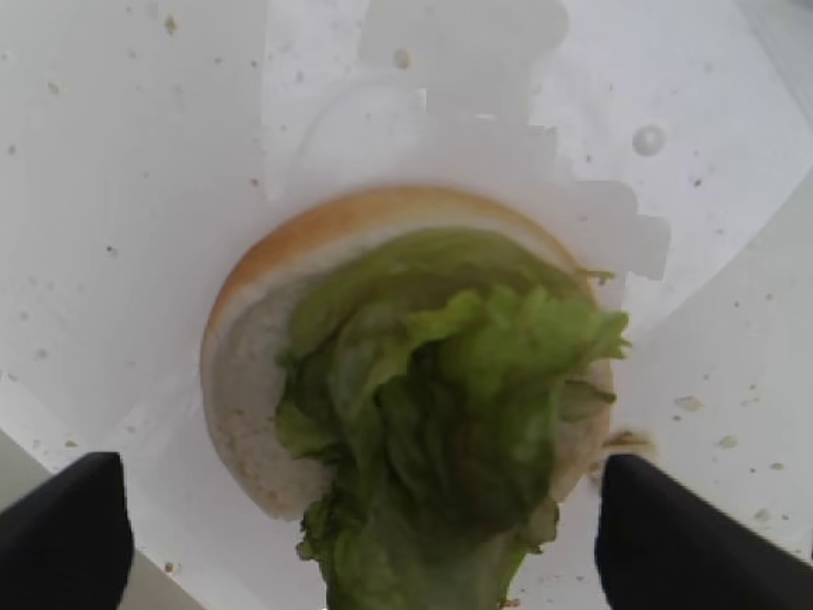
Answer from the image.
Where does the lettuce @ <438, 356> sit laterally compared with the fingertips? Right 1.2 centimetres
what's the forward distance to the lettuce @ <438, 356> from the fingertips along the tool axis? 0.6 centimetres
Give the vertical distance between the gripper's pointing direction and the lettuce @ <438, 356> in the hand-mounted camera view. Up 2.6 centimetres
